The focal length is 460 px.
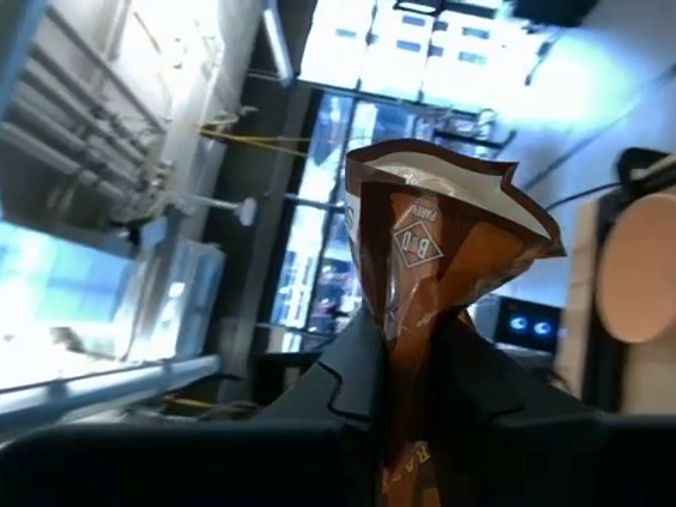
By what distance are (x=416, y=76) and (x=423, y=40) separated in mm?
405

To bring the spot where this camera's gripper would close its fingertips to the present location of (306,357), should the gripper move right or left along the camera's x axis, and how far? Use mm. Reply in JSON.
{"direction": "left", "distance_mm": 38}

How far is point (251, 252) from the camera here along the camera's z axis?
4825mm

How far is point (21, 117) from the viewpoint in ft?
8.83

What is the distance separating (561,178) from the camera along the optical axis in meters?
3.01

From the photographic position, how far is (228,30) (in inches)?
174.27

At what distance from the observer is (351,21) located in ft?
16.14

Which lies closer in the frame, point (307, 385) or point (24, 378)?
point (307, 385)

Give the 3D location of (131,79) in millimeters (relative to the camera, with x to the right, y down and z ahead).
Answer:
(-1475, -1248, 3363)

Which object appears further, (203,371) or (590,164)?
(203,371)

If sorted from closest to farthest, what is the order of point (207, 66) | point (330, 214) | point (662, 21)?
1. point (662, 21)
2. point (207, 66)
3. point (330, 214)

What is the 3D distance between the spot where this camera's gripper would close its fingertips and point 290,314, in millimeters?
4733

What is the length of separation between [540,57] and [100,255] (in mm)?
3811

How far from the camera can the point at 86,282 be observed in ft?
10.02

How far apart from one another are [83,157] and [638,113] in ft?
11.04

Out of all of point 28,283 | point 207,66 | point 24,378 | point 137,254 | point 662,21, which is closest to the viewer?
point 662,21

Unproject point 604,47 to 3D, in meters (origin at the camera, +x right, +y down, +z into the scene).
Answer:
(1.625, -1.256, 2.680)

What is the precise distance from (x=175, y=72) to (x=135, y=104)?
1.681 ft

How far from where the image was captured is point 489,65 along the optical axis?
4774mm

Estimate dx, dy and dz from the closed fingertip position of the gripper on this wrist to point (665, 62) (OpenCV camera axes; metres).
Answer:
(1.504, -0.905, 1.917)

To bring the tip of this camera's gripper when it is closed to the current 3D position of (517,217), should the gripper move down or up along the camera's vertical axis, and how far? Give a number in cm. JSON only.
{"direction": "up", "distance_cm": 2.5}

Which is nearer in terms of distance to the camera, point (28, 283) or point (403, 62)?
point (28, 283)

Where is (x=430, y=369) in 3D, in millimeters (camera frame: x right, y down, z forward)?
(18, 23, 89)

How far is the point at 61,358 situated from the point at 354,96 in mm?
3591

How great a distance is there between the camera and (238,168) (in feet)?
16.14

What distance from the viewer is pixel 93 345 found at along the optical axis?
3.32 metres

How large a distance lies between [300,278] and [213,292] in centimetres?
89.0
